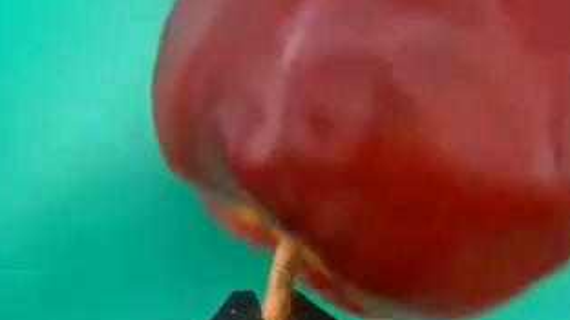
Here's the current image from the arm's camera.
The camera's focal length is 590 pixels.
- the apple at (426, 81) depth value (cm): 9
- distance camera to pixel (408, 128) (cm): 9
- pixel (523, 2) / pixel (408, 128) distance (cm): 3
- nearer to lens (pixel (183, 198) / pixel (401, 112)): pixel (401, 112)
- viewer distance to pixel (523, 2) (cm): 10
